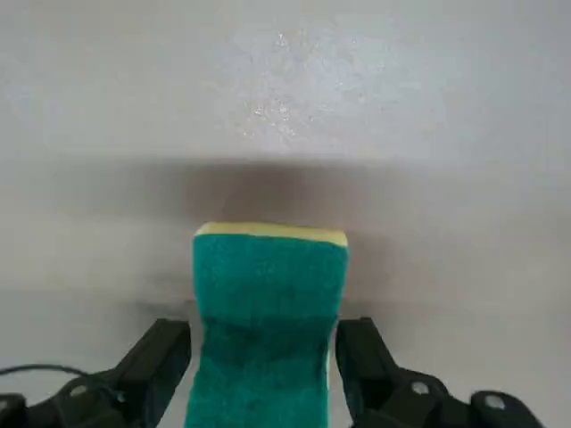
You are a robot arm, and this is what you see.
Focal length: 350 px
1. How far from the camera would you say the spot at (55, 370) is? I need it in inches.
~7.6 inches.
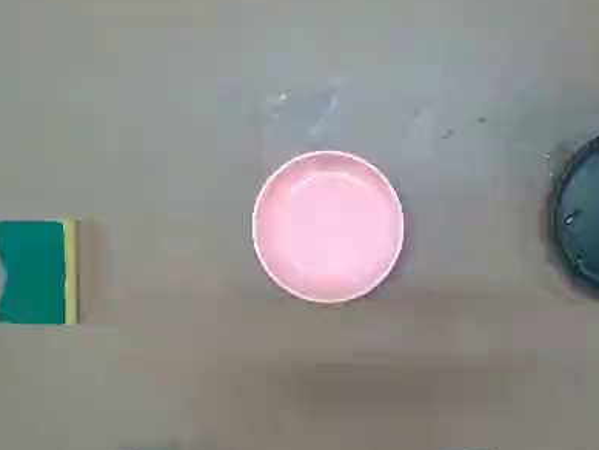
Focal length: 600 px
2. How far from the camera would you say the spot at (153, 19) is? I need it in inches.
~23.0 inches.
